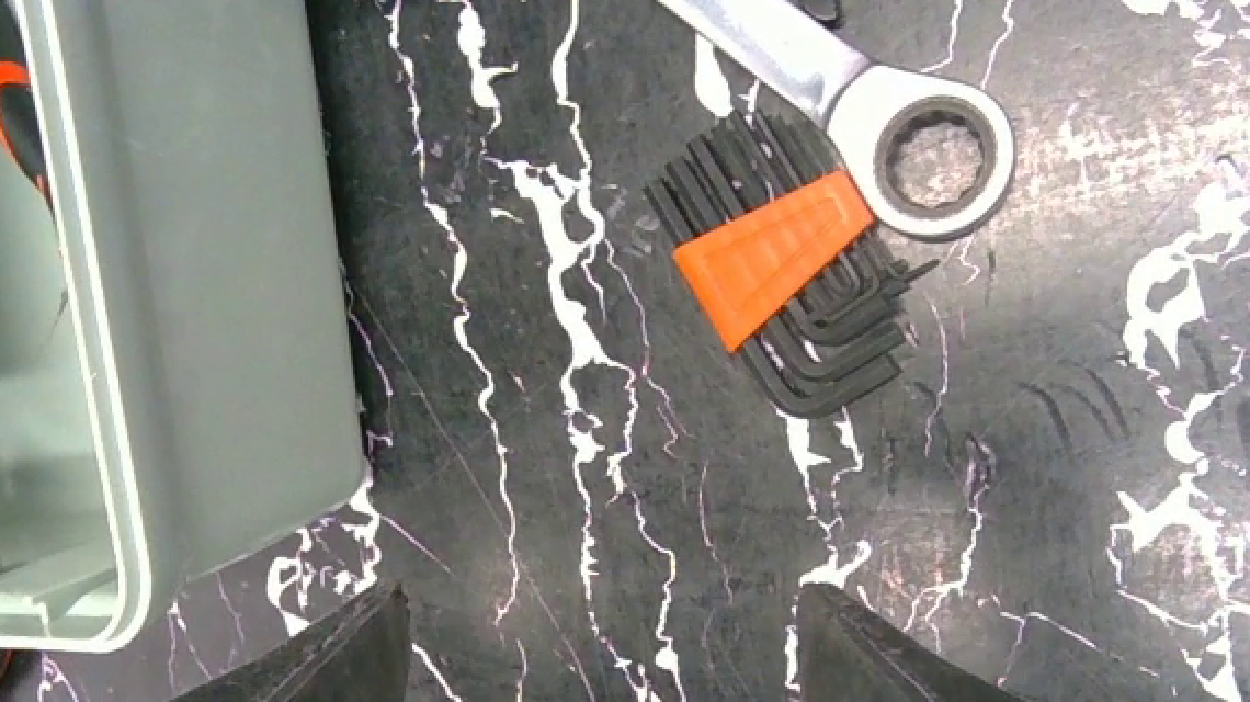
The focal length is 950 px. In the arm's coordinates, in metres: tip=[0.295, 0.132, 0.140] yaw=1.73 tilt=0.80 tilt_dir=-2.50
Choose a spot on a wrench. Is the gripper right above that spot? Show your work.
Wrench: at (865, 97)
Where the gripper would land: (796, 473)
Error right in the picture ≈ 0.017 m
Error up in the picture ≈ 0.094 m
Picture right, in the arm's axes = (cos(yaw), sin(yaw)) = (cos(1.73), sin(1.73)) = (-0.159, 0.987)
Picture up, in the arm's axes = (-sin(yaw), cos(yaw)) = (-0.987, -0.159)
Move = error right × picture right + error up × picture up = 0.017 × (-0.159, 0.987) + 0.094 × (-0.987, -0.159) = (-0.095, 0.002) m
Goal = tip + move = (0.295, 0.132) + (-0.095, 0.002) = (0.200, 0.134) m
Length of the move = √((-0.095)² + 0.002²) = 0.095 m
Lined up (within 0.02 m)? 0.095 ≥ 0.02, so no
